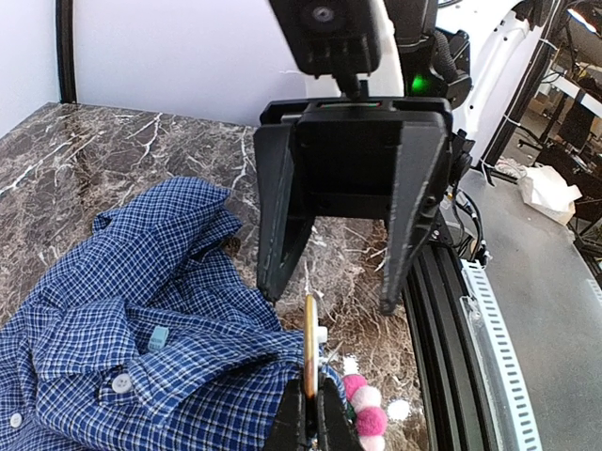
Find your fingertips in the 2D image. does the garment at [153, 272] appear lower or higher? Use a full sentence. In the 2D image, the garment at [153, 272] appears higher than the fingertips.
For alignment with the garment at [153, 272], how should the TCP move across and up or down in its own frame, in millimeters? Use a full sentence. To line the gripper up with the garment at [153, 272] in its own frame, it should move 123mm to the left and 52mm down.
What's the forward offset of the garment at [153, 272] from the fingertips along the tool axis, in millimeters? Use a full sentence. Along the tool axis, the garment at [153, 272] sits beyond the tool tip by 150mm.
